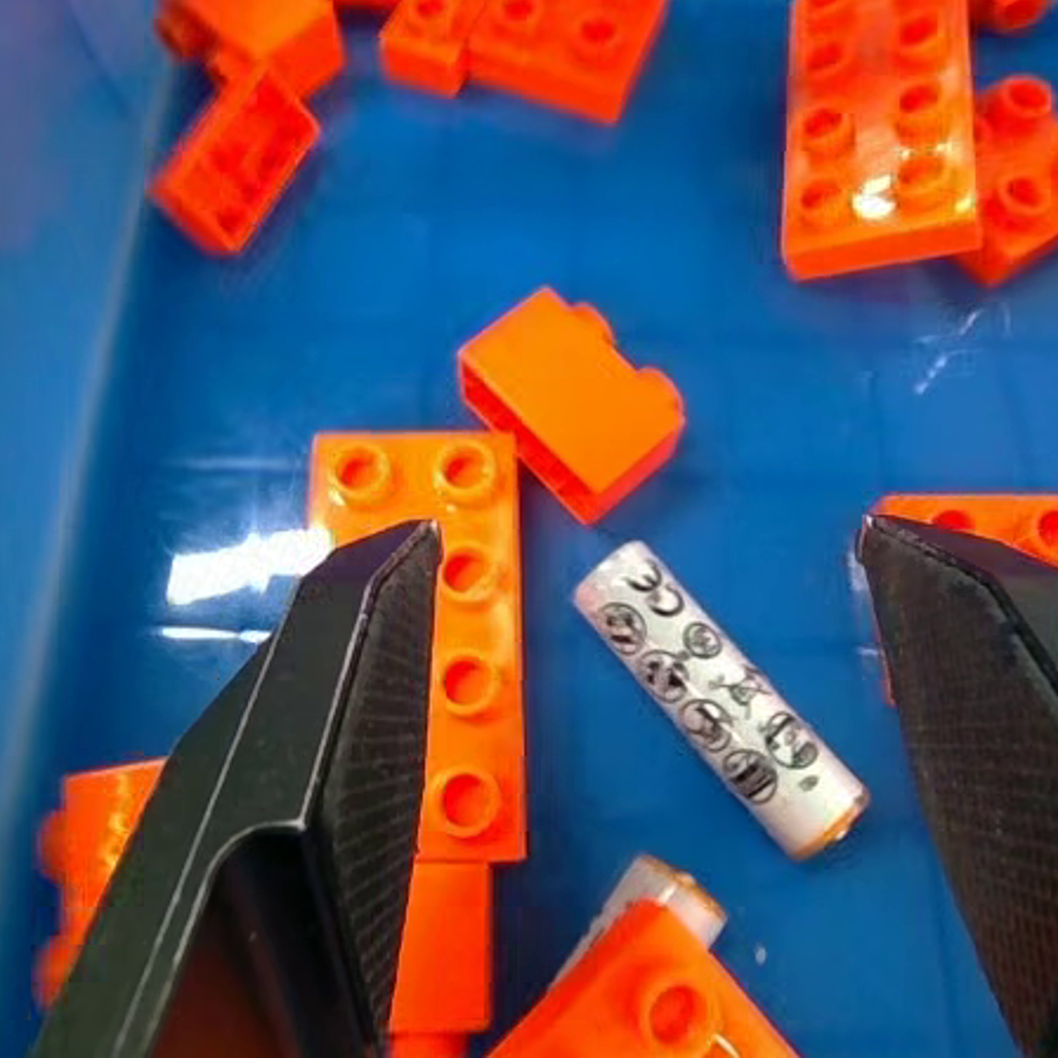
the battery camera range	5.1 inches
the battery width	0.5 inches
real length of the battery	1.9 inches
